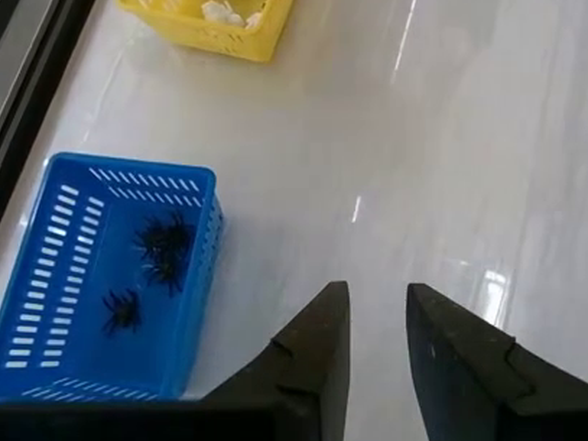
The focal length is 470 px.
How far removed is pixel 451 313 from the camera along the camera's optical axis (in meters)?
0.085

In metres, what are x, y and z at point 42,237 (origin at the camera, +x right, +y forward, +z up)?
(-0.158, 0.309, -0.011)

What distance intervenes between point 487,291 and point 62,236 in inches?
11.07

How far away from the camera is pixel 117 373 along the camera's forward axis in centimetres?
32.3

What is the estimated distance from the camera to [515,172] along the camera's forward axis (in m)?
0.309

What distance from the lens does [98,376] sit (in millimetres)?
324

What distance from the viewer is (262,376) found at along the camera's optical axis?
6.4cm

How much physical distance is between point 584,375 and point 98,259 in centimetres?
33.2

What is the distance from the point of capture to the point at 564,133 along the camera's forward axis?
1.013ft

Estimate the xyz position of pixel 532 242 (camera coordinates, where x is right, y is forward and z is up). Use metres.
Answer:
(0.157, 0.295, -0.014)

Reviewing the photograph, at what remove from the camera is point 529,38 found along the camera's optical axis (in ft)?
1.089

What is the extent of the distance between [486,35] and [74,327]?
36.4 centimetres

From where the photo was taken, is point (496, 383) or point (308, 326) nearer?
point (496, 383)

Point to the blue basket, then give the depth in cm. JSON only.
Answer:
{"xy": [100, 282], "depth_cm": 34.2}

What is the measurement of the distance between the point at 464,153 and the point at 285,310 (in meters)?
0.165

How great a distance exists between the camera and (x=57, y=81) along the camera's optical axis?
0.401 metres

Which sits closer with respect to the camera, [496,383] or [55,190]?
[496,383]

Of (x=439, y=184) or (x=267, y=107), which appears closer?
(x=439, y=184)
